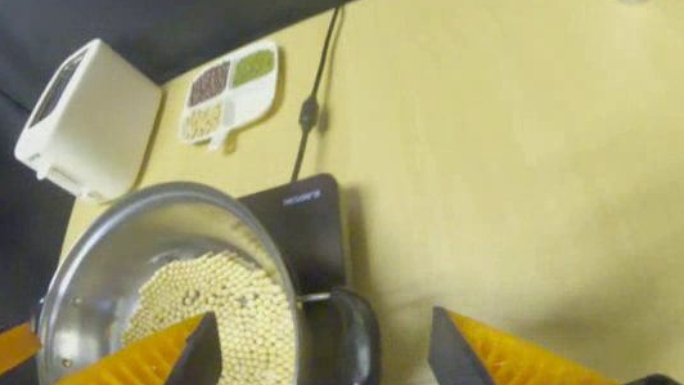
> How far away from the viewer does the pot at (112, 269) sit? Answer in cm.
33.3
> How far away from the viewer does the cooktop at (309, 213) sit? Answer in cm.
33.0
> How far away from the viewer does the spot at (5, 39) sit? Answer in cm.
49.2
> How far away from the viewer does the spot at (370, 48) sit? Answer in cm.
48.0
> How far away from the viewer does the spot at (88, 32) sit? Answer in cm.
52.3
> How far away from the viewer does the spot at (451, 202) sit? Answer in cm.
33.8
> Find the depth of the spot at (138, 59). Answer in cm.
59.8
